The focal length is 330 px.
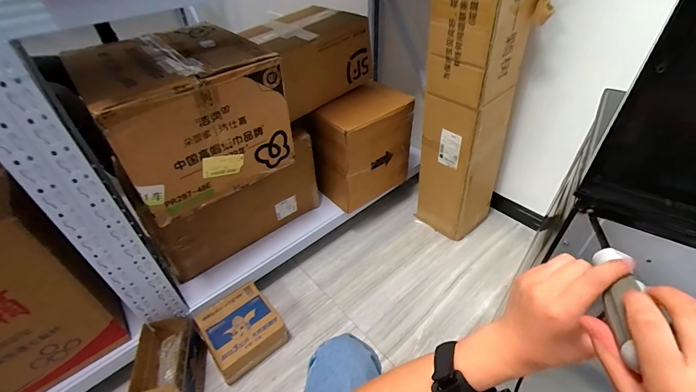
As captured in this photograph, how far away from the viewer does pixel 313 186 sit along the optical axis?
1225 mm

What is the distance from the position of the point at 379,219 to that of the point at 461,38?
32.28 inches

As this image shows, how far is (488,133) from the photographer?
41.95 inches

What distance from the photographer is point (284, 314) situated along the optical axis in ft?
3.64

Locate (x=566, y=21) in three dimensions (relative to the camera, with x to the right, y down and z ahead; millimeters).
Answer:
(683, -544, 1027)

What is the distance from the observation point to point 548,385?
28.85 inches

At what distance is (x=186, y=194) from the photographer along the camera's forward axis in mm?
783

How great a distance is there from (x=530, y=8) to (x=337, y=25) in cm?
55.4

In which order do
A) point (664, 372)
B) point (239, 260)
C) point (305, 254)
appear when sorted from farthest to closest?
point (305, 254) → point (239, 260) → point (664, 372)

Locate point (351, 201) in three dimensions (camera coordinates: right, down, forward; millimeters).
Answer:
(12, 21, 1226)

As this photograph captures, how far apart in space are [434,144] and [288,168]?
52.0cm

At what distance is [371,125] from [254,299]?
0.68 meters

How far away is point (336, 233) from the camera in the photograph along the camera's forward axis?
4.405 feet

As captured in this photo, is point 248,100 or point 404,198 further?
point 404,198

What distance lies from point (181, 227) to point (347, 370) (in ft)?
2.18

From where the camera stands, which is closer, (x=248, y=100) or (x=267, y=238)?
(x=248, y=100)

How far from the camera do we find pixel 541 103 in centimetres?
117.5

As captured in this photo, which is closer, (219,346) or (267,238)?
(219,346)

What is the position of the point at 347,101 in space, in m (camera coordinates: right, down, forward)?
(-0.001, -0.337, 1.172)

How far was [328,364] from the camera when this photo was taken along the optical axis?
521 mm

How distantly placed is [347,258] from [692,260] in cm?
101.9

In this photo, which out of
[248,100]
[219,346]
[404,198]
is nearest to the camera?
[248,100]

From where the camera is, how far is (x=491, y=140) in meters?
1.11
